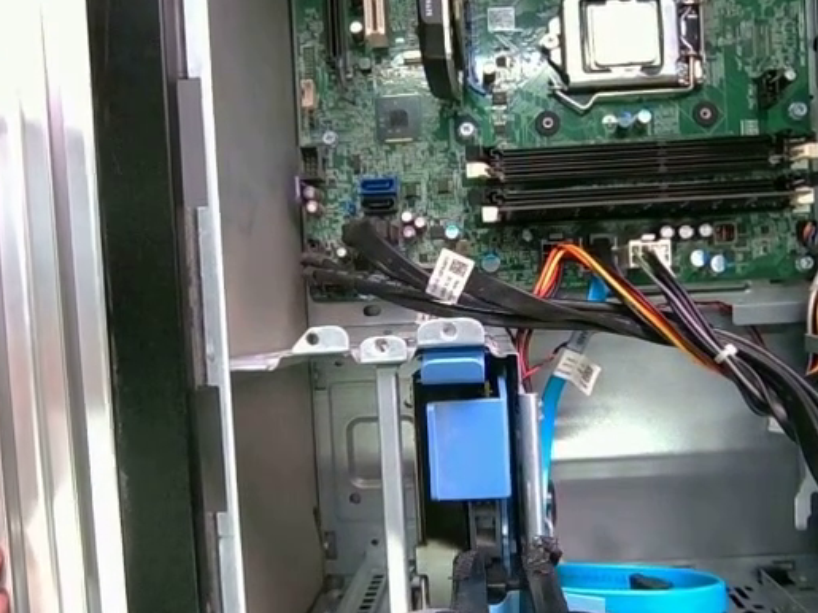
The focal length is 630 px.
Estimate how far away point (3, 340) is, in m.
0.332
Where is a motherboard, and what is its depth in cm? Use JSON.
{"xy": [505, 100], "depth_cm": 29.9}
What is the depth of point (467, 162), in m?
0.283
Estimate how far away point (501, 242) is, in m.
0.300
